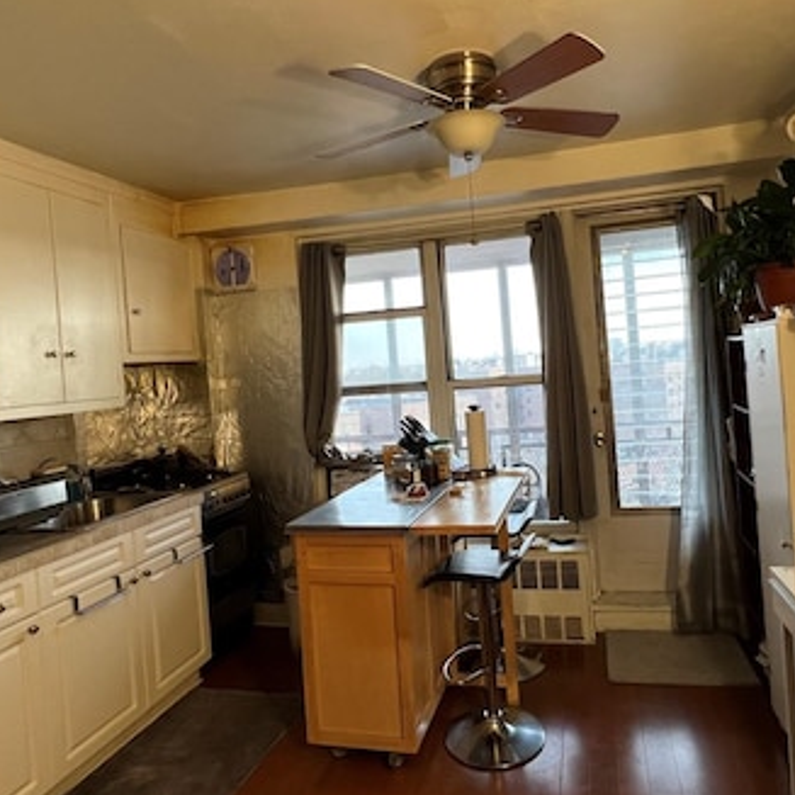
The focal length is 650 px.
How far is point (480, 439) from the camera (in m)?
3.146
